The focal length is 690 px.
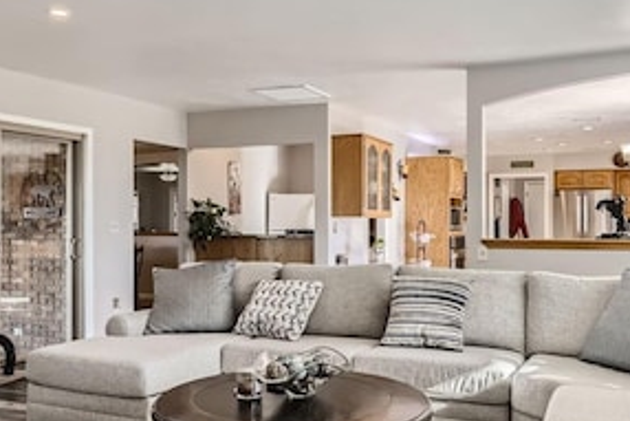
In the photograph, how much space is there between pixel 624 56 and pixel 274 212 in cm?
476

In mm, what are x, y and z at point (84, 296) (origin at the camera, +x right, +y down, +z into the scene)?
(-2138, 807, 6399)

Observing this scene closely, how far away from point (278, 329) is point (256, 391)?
148 centimetres

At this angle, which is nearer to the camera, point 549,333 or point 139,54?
point 549,333

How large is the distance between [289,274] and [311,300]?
36 centimetres

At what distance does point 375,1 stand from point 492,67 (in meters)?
1.90

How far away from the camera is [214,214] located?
7.89 meters

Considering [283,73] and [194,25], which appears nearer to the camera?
[194,25]

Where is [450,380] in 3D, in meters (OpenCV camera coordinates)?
(0.68, 0.86, 3.44)

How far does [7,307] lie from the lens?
5.75 m

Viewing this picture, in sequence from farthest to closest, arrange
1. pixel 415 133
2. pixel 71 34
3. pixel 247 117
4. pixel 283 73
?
pixel 415 133
pixel 247 117
pixel 283 73
pixel 71 34

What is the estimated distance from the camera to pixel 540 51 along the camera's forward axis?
5183 millimetres

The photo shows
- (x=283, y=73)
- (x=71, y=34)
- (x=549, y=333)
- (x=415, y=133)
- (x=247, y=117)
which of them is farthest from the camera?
(x=415, y=133)

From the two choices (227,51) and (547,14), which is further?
(227,51)

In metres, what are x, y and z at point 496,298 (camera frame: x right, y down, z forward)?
(1.06, 0.52, 4.02)

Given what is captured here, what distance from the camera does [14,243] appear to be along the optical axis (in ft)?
19.5

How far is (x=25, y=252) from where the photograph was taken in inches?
239

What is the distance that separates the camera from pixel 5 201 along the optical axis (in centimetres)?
583

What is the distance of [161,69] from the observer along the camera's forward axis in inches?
226

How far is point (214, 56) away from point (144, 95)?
1834 millimetres

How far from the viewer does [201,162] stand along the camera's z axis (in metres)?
8.31

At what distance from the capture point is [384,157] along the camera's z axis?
28.9 feet

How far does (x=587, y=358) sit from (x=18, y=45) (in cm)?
424
